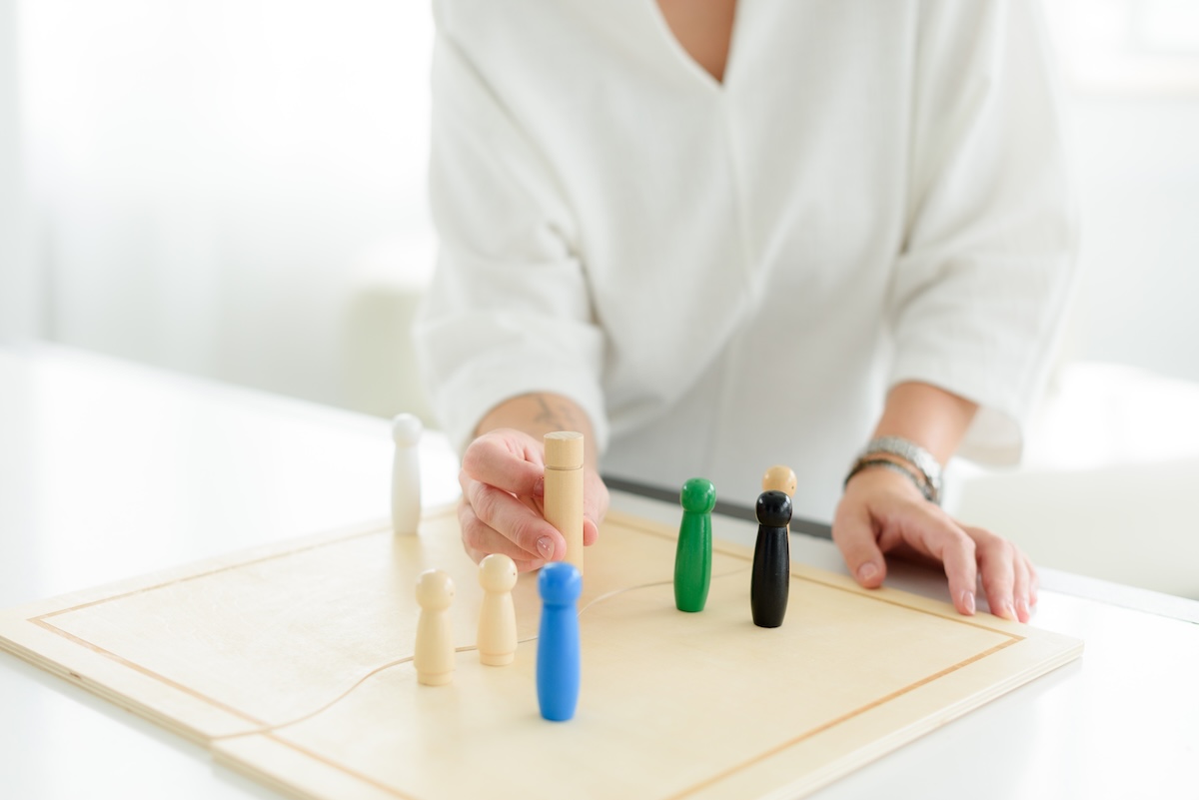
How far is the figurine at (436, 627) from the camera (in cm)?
98.0
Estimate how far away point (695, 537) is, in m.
1.102
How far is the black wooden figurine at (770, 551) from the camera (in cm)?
108.7
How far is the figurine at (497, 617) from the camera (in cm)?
101.2
